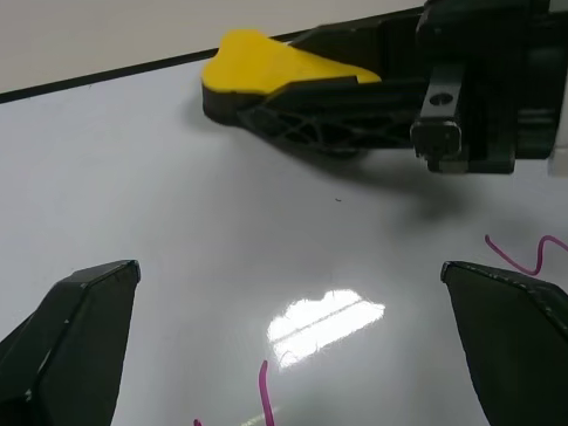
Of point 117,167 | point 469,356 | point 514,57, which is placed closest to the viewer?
point 469,356

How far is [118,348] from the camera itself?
0.086 metres

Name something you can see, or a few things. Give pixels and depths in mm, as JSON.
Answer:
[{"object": "squiggle", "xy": [539, 255], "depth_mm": 200}]

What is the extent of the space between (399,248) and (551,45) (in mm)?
85

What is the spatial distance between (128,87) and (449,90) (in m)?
0.131

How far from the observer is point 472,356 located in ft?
0.308

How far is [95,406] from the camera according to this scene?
7.2cm

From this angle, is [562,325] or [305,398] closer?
[562,325]

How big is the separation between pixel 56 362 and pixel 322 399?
0.108 m

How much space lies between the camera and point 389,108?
15.7 cm

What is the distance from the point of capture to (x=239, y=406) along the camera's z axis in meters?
0.144

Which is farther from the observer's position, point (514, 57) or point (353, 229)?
point (353, 229)

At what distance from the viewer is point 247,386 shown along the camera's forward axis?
148mm

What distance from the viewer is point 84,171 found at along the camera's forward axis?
0.570 ft

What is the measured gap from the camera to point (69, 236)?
0.519 feet

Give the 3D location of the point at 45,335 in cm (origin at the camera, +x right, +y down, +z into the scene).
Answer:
(-3.4, 1.8, 6.3)

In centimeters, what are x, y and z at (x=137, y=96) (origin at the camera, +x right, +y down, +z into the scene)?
(-6.3, -5.0, 19.7)

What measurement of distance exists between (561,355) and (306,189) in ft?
0.429
